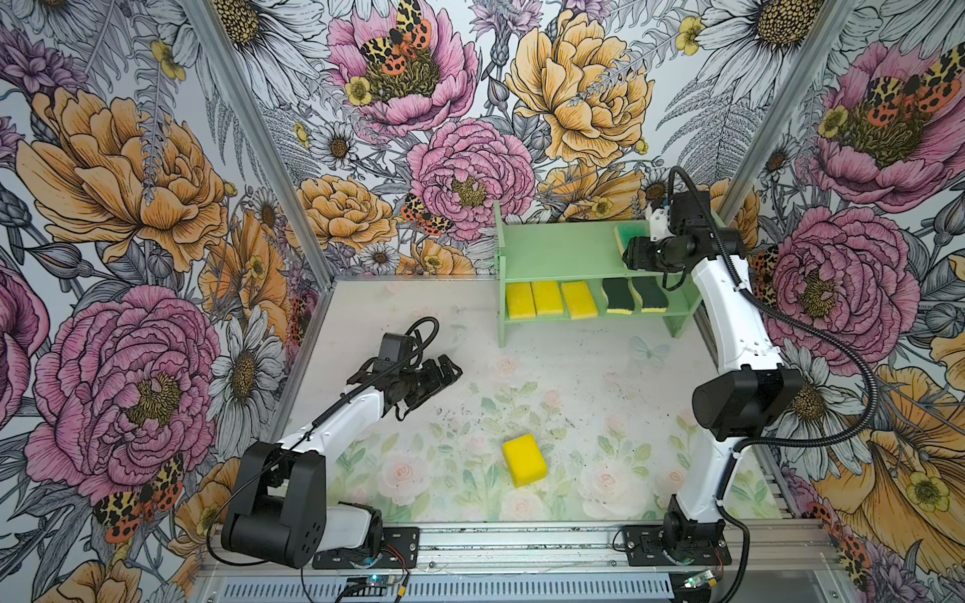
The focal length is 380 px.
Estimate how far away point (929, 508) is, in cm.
59.5
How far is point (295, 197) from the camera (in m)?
1.047
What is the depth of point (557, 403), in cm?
96.3
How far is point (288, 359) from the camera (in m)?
1.067
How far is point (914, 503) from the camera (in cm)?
61.5
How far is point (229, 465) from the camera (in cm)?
81.7
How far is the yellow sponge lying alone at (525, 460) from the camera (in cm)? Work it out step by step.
Edges: (508, 466), (542, 454)
Physical size ≈ 7.9 cm
Apparent size = sqrt((542 - 508)^2 + (466 - 454)^2) = 36 px
Distance = focal length * physical size / apparent size = 380 * 7.9 / 36 = 83.4 cm
